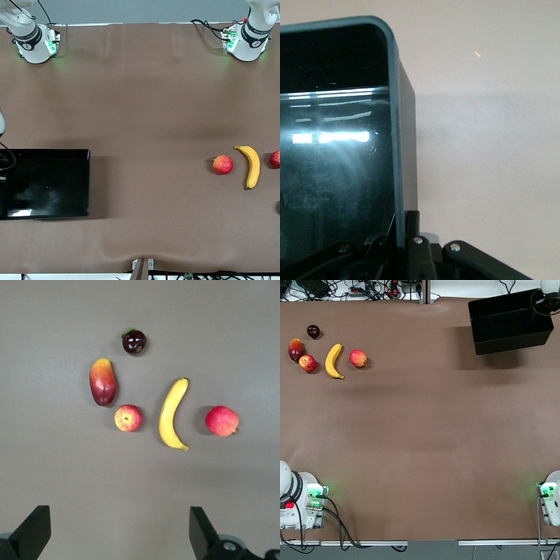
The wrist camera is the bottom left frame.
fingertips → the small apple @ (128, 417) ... 44 cm
